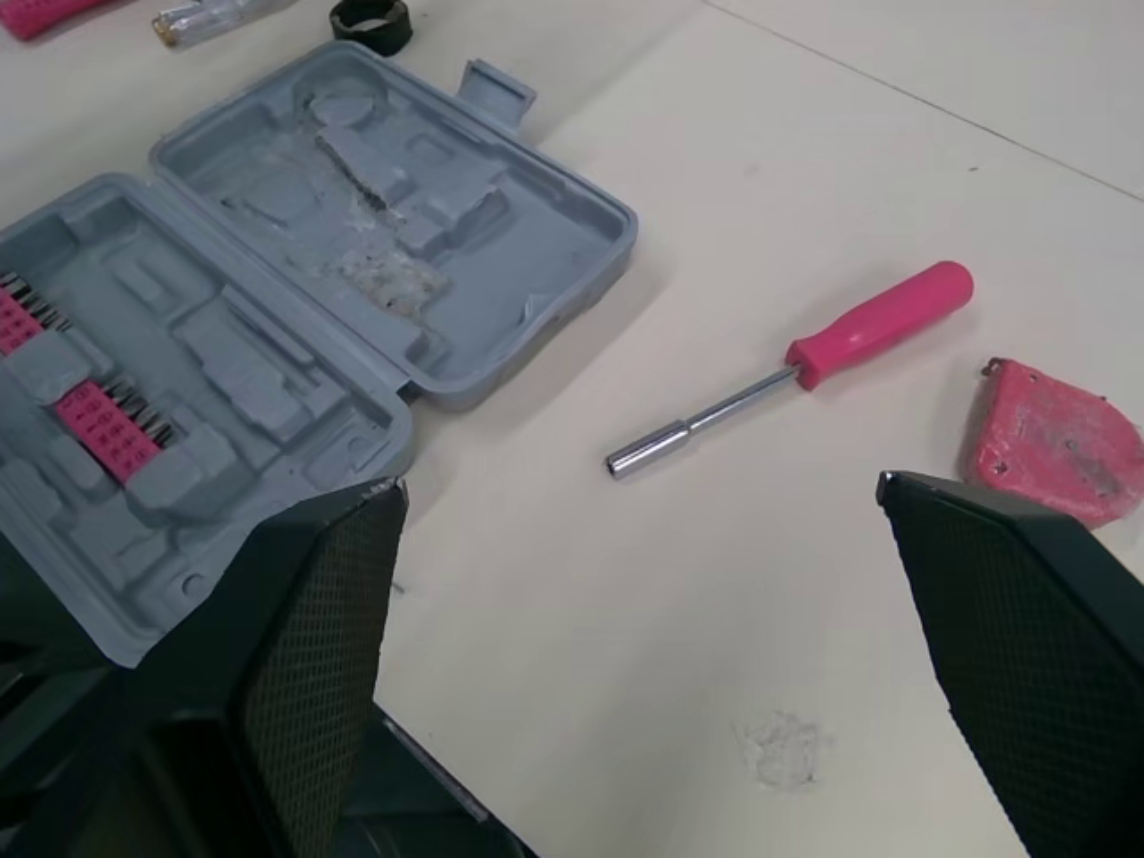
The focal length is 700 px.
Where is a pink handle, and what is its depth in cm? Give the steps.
Location: (923, 299)
Endpoints: (869, 301), (893, 345)
Span in the image = sqrt((893 - 869)**2 + (345 - 301)**2) = 50 px
Physical span ~ 2.2 cm
Depth = focal length * physical span / span in the image = 700 * 2.2 / 50 = 30.8 cm
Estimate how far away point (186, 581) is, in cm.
23.3
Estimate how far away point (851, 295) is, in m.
0.329
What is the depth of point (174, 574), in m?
0.234
